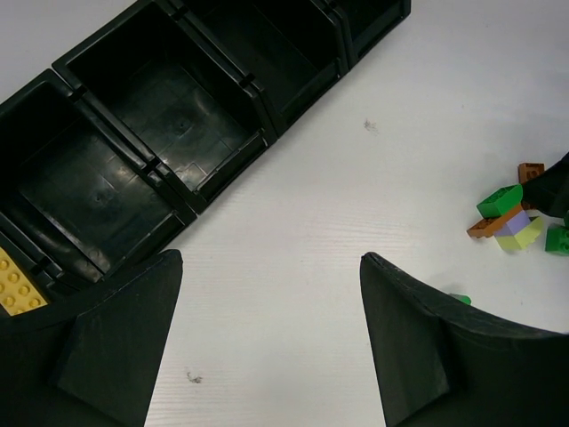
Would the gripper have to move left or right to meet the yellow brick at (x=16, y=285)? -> left
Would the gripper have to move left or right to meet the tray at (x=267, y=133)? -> left
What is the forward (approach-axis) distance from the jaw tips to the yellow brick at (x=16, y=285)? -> about 7.9cm
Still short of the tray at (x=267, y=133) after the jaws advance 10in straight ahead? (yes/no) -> no
